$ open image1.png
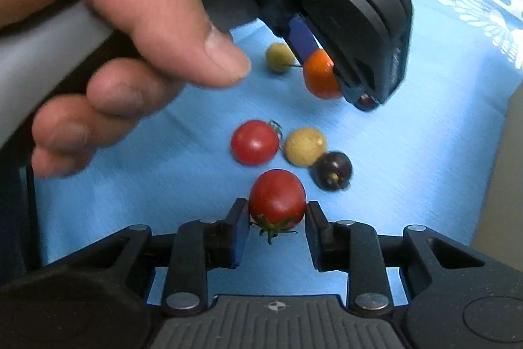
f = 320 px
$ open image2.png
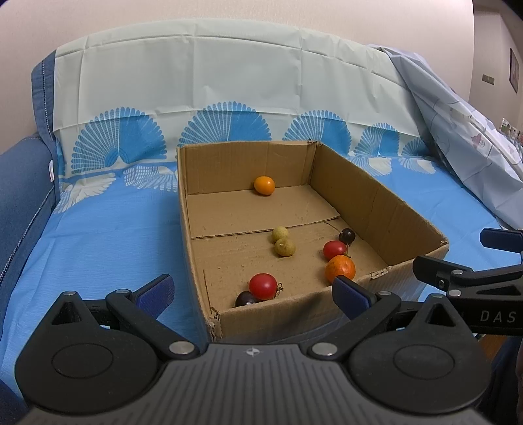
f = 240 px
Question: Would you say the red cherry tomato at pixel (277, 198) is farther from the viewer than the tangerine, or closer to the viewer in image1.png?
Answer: closer

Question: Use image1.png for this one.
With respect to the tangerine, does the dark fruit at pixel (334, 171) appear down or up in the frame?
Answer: down

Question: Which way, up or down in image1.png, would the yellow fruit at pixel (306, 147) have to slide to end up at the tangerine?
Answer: up

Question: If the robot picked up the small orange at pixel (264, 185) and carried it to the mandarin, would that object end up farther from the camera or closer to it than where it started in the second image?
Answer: closer

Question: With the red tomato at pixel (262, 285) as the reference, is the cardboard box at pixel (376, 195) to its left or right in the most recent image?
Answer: right

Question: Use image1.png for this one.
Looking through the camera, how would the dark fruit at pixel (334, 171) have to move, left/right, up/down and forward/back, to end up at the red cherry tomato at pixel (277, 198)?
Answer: left: 36 millimetres, down: 4 millimetres and back: 63 millimetres

